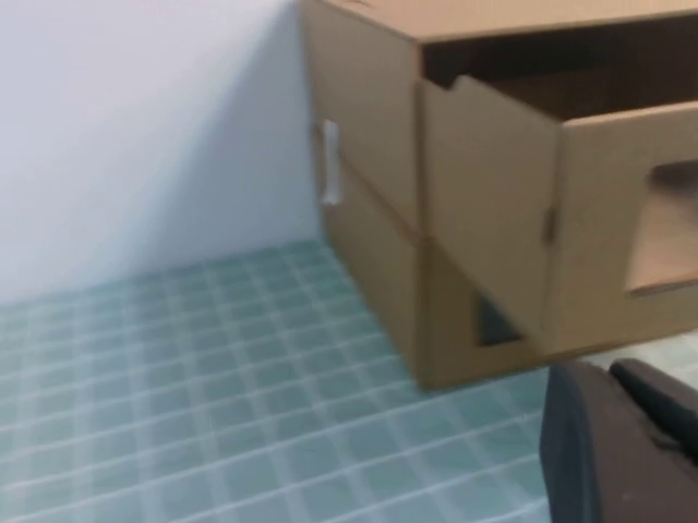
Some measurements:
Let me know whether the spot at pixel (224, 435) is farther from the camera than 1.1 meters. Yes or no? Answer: no
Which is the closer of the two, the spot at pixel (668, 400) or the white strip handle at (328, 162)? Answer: The spot at pixel (668, 400) is closest.
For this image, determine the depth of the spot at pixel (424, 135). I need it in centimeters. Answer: About 44.0 centimeters.
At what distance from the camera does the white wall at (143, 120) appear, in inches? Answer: The camera is 27.3 inches from the white wall at (143, 120).
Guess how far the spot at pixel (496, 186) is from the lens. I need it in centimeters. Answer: Depth: 36.5 centimeters.
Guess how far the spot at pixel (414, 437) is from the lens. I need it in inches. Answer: I'd estimate 19.5 inches.
